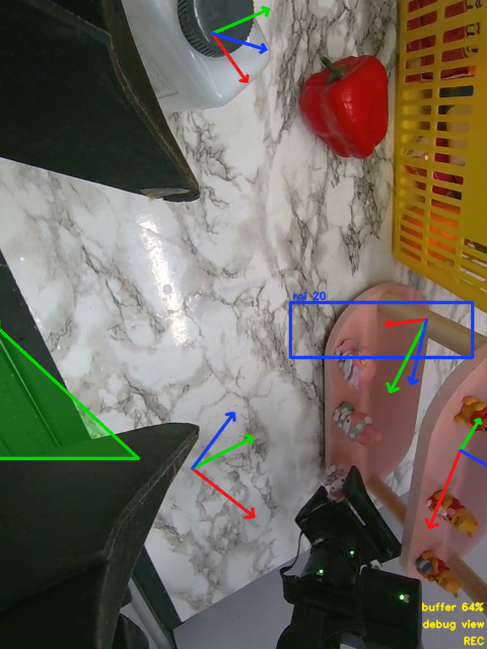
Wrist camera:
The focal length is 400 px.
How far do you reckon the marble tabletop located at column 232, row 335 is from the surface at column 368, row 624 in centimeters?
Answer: 33.1 cm
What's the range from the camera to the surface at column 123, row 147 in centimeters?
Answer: 10.7 cm
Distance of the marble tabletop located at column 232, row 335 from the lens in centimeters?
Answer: 48.6 cm
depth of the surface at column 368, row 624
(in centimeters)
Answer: 39.2 cm
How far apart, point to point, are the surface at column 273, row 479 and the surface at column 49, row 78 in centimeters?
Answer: 63.7 cm
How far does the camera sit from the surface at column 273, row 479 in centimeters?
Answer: 63.6 cm
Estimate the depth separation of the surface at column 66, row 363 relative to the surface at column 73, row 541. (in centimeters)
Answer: 34.6 cm
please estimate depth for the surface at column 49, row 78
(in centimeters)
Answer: 7.8 cm
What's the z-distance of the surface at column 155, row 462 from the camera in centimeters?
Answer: 10.6 cm
